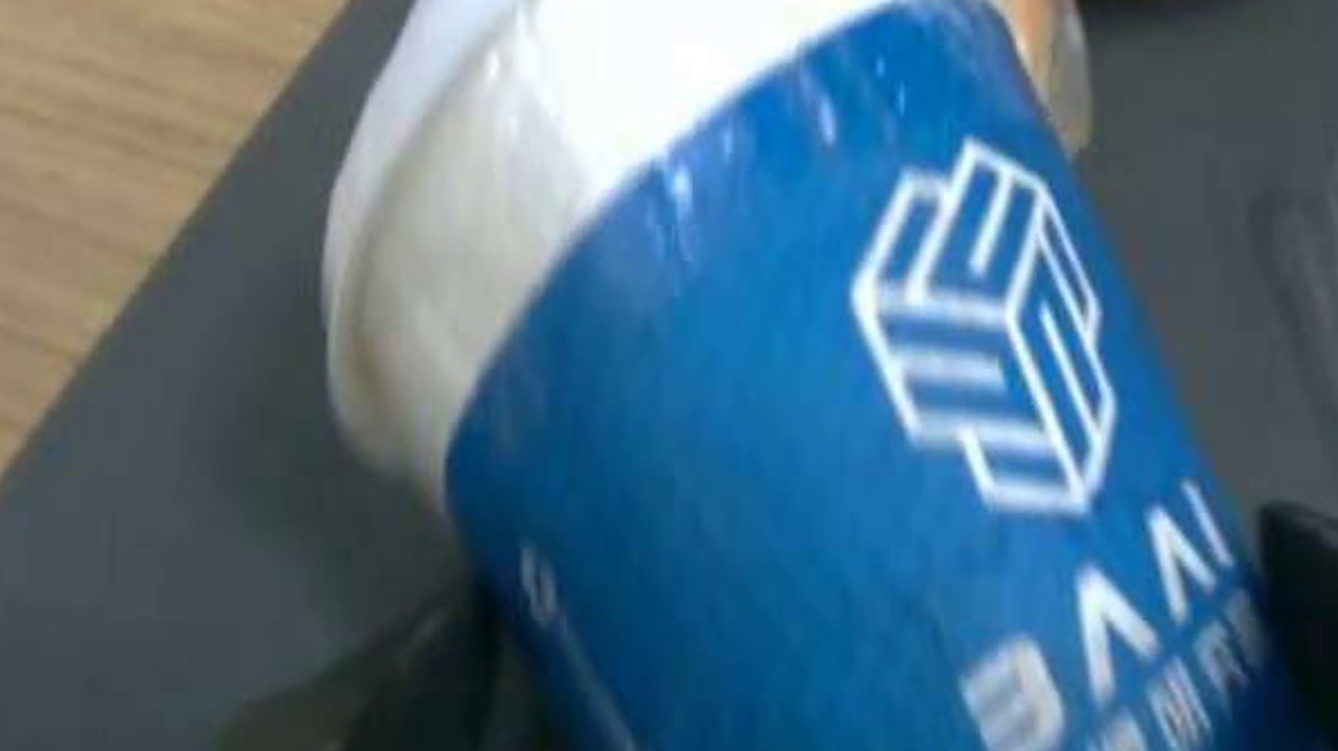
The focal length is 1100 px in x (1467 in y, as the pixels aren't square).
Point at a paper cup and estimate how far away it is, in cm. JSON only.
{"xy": [896, 585], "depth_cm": 10.0}
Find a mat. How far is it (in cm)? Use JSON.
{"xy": [39, 677], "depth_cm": 13.8}
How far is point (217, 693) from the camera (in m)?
0.142
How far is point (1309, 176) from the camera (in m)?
0.254
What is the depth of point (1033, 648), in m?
0.101
